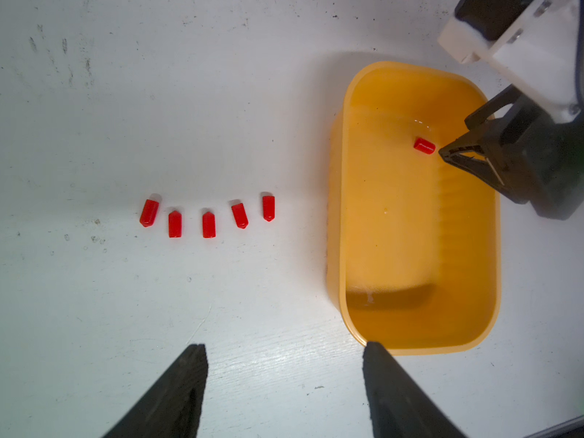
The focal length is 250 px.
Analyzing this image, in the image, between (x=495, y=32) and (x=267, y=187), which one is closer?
(x=495, y=32)

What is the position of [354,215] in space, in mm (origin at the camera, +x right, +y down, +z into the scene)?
(69, -3, 276)

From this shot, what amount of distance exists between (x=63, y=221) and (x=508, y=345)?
51.1 cm

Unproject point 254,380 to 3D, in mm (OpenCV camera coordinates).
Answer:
(-38, 152, 246)

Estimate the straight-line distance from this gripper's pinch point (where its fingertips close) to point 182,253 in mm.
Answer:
178

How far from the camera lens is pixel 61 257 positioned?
0.217m

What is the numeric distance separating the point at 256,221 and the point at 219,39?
0.610ft

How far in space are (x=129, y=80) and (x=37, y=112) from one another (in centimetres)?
8.4

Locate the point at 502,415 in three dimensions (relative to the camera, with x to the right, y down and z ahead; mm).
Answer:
(258, 225, 307)

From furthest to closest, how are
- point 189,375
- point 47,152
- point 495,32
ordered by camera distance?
point 47,152
point 495,32
point 189,375

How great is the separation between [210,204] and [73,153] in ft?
0.429

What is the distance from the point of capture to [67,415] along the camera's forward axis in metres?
0.211

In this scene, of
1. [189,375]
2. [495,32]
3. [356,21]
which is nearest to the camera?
[189,375]

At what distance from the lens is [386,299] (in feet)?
0.911

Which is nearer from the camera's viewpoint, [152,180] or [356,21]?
[152,180]

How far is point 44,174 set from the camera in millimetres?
217

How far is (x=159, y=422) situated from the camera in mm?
62

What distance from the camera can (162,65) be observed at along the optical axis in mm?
244

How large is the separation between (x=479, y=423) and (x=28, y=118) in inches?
22.29

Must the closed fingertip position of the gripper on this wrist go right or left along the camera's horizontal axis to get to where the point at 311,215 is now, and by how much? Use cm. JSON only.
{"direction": "right", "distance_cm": 2.2}

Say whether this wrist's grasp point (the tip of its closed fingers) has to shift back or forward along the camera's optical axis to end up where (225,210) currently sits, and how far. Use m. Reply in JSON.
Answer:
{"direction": "forward", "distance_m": 0.154}

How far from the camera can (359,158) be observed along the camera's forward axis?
0.923 feet

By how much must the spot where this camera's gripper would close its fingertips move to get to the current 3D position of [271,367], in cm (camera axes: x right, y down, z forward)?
(-1.9, 9.1, 15.5)

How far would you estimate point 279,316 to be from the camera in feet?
0.837

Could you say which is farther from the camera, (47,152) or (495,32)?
(47,152)

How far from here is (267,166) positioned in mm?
261

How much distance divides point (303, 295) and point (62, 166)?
0.257m
